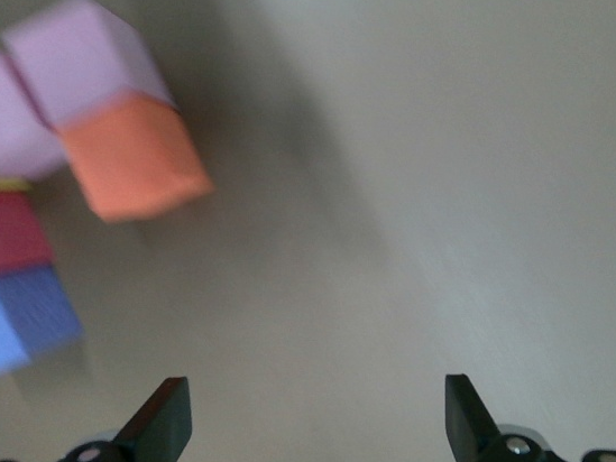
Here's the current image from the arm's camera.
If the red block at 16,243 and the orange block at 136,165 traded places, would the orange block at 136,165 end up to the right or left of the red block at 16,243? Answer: Left.
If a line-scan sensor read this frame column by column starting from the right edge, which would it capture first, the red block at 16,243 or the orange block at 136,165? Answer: The orange block.
